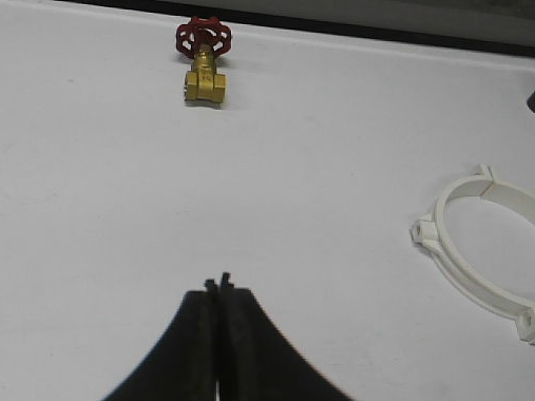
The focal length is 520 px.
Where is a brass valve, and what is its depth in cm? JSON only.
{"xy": [204, 39], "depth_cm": 47.5}
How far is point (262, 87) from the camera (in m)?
0.494
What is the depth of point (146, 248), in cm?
36.5
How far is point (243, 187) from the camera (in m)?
0.414
